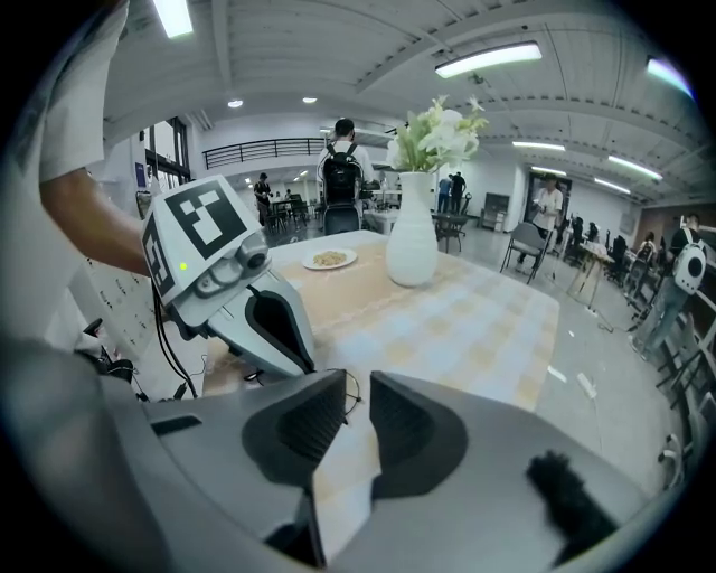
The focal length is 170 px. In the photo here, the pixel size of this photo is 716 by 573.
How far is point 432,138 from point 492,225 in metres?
6.214

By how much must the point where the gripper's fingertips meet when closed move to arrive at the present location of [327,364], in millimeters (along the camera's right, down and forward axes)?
(-33, 36, 76)

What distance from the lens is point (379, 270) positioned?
39.7cm

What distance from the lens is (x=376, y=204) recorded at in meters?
1.901

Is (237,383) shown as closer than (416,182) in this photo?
Yes

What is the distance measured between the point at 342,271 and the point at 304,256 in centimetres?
18.3

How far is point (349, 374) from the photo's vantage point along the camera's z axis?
0.170 metres

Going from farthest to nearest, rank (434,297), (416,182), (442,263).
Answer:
1. (442,263)
2. (434,297)
3. (416,182)

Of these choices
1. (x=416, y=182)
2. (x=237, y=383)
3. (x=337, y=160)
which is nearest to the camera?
(x=237, y=383)

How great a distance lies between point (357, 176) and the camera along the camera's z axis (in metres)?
1.232

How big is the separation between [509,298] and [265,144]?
640.7 centimetres

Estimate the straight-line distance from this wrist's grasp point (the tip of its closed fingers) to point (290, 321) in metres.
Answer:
0.090

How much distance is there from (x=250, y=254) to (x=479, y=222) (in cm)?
642.5

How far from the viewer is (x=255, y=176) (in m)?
4.026

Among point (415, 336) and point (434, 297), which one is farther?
point (434, 297)

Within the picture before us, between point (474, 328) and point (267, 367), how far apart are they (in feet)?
0.857

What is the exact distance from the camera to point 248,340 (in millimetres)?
122

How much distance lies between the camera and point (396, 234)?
29.7 centimetres

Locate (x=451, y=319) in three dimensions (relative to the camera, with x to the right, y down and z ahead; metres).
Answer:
(0.135, 0.049, 0.234)

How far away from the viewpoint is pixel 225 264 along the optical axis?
11.6cm

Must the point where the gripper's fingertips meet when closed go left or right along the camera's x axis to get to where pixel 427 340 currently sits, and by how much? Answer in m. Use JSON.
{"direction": "right", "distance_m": 0.092}

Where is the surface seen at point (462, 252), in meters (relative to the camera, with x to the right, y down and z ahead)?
(1.972, -0.688, 2.970)

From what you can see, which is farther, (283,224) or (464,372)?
(283,224)

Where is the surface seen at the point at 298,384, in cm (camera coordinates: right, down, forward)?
(-3.3, 5.0, 7.7)

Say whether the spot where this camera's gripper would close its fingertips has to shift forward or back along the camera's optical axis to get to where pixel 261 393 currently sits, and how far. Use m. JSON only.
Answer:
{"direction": "back", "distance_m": 0.047}

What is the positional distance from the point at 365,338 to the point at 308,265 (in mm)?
282

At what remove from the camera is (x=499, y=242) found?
3.639 m
